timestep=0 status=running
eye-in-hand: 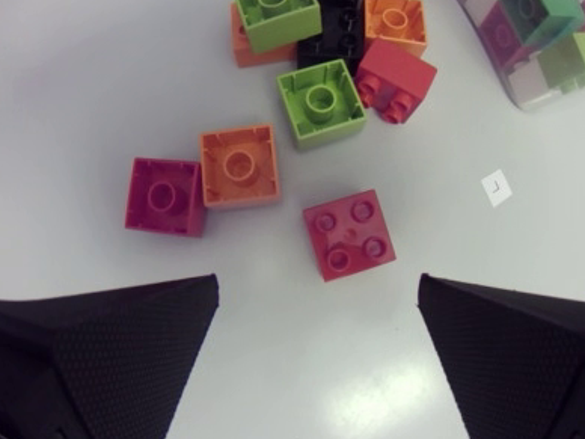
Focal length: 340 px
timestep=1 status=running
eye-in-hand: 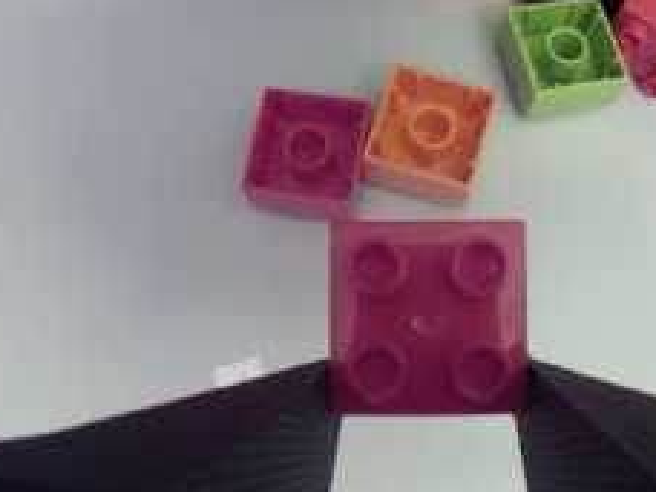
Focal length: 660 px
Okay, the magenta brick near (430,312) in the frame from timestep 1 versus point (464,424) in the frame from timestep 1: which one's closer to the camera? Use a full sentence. Between the magenta brick near (430,312) in the frame from timestep 1 and point (464,424) in the frame from timestep 1, the one closer to the camera is the magenta brick near (430,312) in the frame from timestep 1.
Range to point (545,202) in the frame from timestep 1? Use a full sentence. The distance from the camera to point (545,202) in the frame from timestep 1 is 195 millimetres.
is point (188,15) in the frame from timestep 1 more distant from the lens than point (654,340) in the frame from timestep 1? yes
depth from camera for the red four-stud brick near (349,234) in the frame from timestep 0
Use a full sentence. The red four-stud brick near (349,234) in the frame from timestep 0 is at a depth of 140 millimetres.
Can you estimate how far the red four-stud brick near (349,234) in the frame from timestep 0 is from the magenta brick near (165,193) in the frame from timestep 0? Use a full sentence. The real-world distance between the magenta brick near (165,193) in the frame from timestep 0 and the red four-stud brick near (349,234) in the frame from timestep 0 is approximately 82 millimetres.
